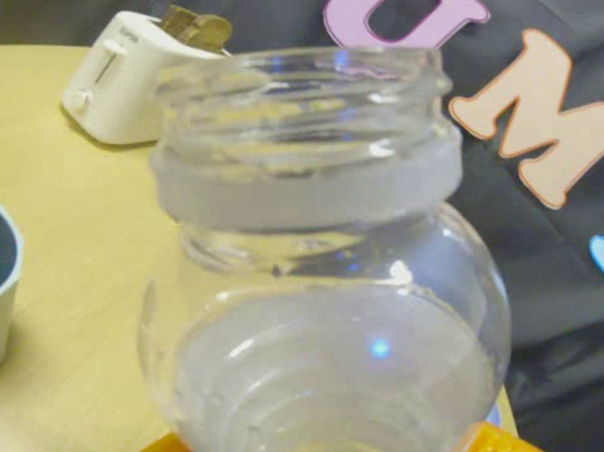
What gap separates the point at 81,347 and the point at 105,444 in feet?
0.258

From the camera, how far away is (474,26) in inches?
27.48

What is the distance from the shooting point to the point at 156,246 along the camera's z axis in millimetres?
382

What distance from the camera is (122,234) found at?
1.184 ft

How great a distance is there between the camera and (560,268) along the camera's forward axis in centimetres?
74.5

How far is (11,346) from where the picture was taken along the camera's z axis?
7.59 inches

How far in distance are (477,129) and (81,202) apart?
72.7 centimetres

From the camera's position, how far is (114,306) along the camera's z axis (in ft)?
0.933

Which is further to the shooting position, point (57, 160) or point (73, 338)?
point (57, 160)

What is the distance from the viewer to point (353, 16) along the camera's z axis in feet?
2.557

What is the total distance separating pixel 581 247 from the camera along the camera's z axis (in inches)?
28.47

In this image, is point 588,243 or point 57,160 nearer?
point 57,160

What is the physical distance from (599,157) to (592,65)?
243 millimetres

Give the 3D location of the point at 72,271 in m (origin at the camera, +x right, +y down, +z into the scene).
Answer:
(-0.185, 0.038, 0.282)

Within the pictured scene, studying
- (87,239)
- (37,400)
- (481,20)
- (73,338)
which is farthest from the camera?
(481,20)

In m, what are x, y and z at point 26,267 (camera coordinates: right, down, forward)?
(-0.212, 0.031, 0.251)

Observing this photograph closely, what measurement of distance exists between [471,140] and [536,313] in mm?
465

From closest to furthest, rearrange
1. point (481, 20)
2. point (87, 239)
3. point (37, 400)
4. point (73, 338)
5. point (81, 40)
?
point (37, 400)
point (73, 338)
point (87, 239)
point (481, 20)
point (81, 40)

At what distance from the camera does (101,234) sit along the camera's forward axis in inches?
13.39

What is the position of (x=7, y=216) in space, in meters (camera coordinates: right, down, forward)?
(-0.147, -0.009, 0.159)

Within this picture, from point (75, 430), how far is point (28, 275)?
13.6 centimetres

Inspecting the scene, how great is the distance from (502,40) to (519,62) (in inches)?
2.61
